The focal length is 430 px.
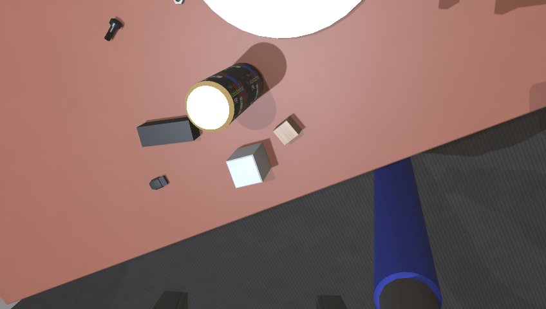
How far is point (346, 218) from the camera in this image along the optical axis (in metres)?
1.400

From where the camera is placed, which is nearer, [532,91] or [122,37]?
[532,91]

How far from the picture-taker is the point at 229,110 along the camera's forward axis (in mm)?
429

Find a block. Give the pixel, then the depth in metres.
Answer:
(287, 130), 0.540 metres

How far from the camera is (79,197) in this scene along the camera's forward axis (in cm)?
67.8

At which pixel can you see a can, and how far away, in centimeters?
[223, 96], 42.5 centimeters

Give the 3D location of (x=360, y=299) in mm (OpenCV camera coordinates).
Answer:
(304, 502, 1494)

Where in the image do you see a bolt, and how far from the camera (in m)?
(112, 28), 0.557 m

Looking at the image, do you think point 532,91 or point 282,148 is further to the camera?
point 282,148

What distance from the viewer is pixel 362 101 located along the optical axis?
0.531 meters

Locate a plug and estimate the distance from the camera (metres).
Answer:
(158,183), 0.627 metres

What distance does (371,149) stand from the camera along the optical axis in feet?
1.802

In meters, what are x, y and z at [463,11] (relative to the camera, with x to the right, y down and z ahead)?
(0.209, -0.157, 0.474)

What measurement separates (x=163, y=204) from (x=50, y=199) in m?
0.197

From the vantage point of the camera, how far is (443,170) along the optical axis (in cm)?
127.7

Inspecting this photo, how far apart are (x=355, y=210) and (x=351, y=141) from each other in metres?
0.871

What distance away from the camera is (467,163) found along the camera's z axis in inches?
49.42

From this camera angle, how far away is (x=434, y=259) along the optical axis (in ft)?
4.536

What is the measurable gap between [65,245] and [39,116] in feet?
0.729

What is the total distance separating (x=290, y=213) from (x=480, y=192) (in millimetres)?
586

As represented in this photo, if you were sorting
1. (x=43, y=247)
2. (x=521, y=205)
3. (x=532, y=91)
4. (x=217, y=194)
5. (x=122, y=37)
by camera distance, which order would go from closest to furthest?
(x=532, y=91), (x=122, y=37), (x=217, y=194), (x=43, y=247), (x=521, y=205)
